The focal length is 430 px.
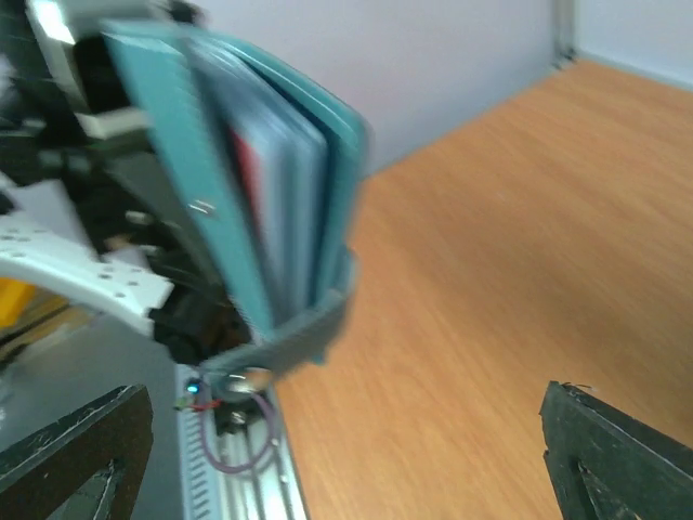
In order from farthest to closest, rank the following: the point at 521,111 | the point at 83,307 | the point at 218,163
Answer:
1. the point at 83,307
2. the point at 521,111
3. the point at 218,163

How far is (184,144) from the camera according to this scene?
12.4cm

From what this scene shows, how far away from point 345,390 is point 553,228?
32.6 cm

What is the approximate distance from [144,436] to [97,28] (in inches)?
5.67

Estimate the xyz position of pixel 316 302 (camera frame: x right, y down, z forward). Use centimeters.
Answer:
(-0.9, 1.5, 14.1)

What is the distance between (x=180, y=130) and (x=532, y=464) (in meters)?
0.396

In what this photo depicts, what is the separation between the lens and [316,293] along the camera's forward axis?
139mm

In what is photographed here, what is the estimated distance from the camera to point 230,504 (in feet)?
1.473

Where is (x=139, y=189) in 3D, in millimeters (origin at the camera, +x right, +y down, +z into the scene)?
(-90, -30, 186)

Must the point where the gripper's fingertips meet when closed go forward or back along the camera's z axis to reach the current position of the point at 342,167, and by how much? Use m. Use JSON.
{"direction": "forward", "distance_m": 0.021}

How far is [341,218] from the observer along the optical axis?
0.406ft

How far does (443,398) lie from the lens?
442 millimetres

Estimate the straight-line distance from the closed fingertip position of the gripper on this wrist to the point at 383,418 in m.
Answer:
0.384

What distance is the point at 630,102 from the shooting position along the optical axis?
62.9cm

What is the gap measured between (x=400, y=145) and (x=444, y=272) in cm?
36.6

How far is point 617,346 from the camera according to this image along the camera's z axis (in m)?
0.411

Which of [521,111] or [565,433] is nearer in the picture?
[565,433]

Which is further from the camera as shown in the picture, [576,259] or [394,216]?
[394,216]

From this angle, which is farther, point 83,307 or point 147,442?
point 83,307

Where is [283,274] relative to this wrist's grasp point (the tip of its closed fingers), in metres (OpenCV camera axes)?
(-0.019, -0.028, 0.037)

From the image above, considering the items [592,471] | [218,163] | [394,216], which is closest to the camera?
[592,471]

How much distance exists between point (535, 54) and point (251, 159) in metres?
0.876

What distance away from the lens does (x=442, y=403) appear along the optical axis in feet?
1.440

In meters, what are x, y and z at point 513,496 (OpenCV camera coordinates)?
(0.146, 0.206, 0.362)

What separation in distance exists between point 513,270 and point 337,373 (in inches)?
9.69

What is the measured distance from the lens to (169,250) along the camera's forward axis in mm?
218

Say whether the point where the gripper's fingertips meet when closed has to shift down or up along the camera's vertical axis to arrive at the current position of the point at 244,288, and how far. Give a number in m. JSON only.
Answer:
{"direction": "up", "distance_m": 0.023}
